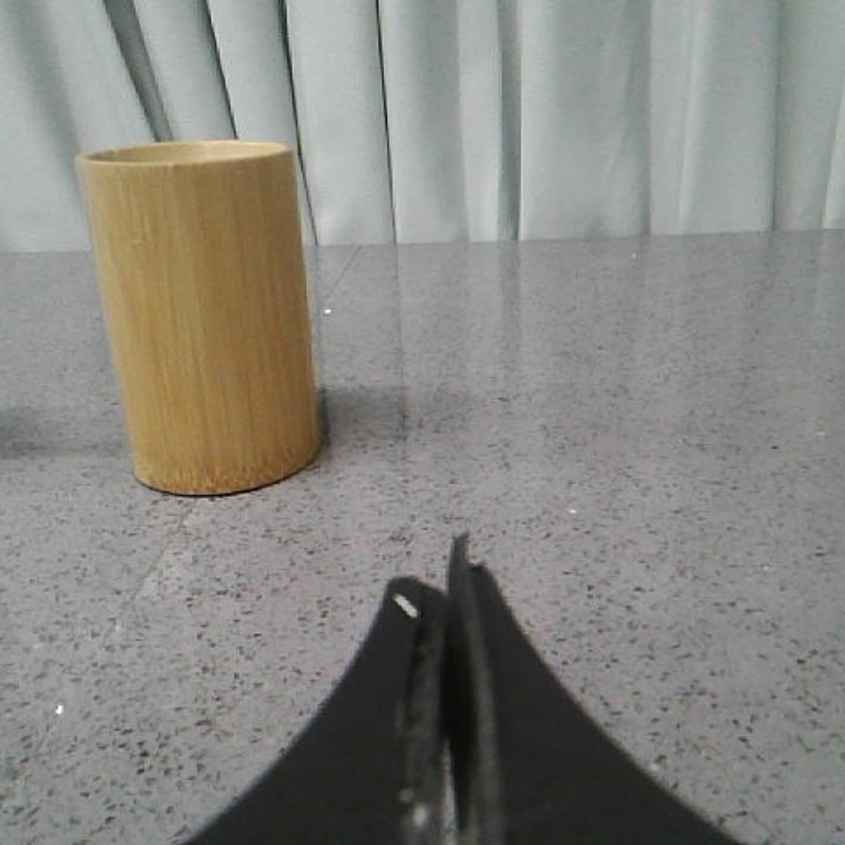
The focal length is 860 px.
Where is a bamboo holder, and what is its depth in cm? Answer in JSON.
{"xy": [194, 220], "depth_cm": 30.9}
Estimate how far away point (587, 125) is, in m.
0.714
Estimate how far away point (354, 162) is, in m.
0.744
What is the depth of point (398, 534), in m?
0.318
